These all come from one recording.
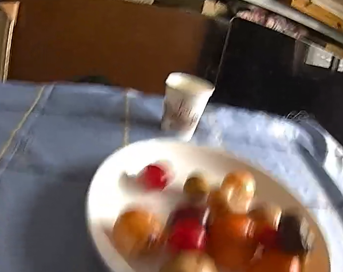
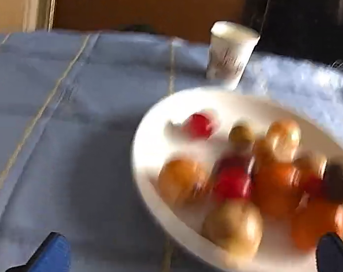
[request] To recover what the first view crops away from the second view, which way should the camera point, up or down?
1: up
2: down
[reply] 2
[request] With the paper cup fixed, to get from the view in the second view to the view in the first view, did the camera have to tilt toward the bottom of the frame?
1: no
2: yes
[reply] 1
